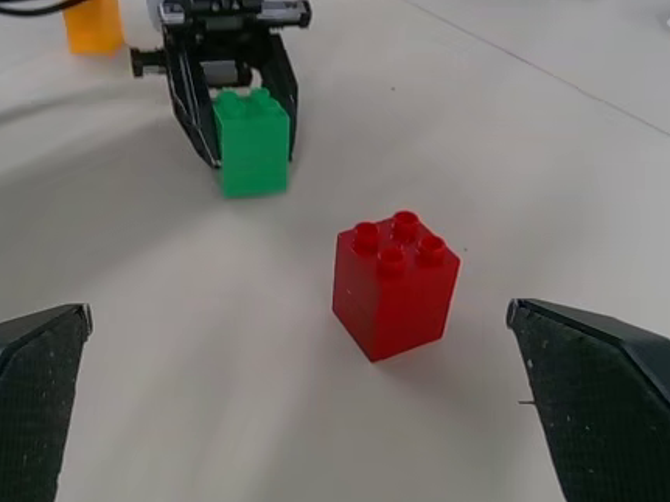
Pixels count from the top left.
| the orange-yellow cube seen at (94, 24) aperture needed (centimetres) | 4 |
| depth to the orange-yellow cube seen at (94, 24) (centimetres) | 43 |
